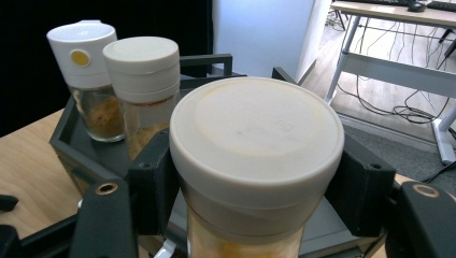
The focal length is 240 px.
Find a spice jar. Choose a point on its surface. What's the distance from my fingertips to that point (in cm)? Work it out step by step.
Where the fingertips would meet: at (246, 142), depth ~ 11.2 cm
Spice jar: at (257, 161), depth ~ 6.2 cm
Ahead = object depth - fingertip depth = 6.2 - 11.2 = -5.0 cm
Right of the fingertips ~ -0.1 cm
Down from the fingertips ~ 0.2 cm
Straight-line distance = sqrt(ahead**2 + right**2 + down**2) = sqrt((-5.0)**2 + (-0.1)**2 + 0.2**2) = 5.0 cm
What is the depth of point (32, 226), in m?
0.29
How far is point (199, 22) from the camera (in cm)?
126.5
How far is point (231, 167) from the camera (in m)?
0.06
